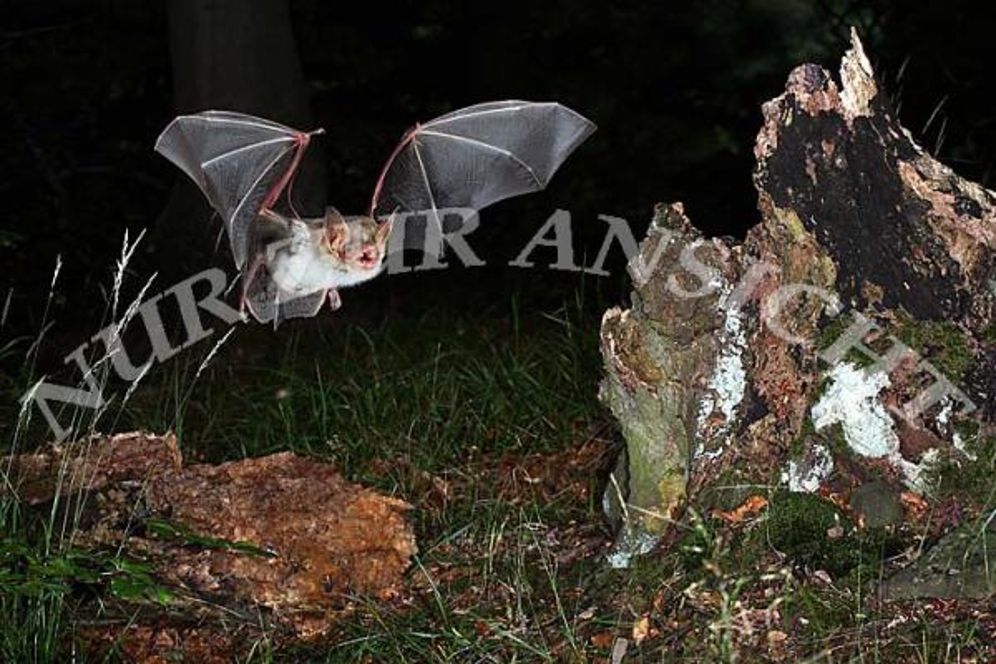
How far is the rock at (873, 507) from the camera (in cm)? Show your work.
Edge pixels: (849, 504), (901, 505)
Real span ~ 11.0 cm
Span in the image = sqrt((901 - 849)**2 + (505 - 504)**2) = 52 px
Focal length ~ 1580 px
Distance from the camera = focal length * real span / span in the image = 1580 * 11.0 / 52 = 334.2 cm
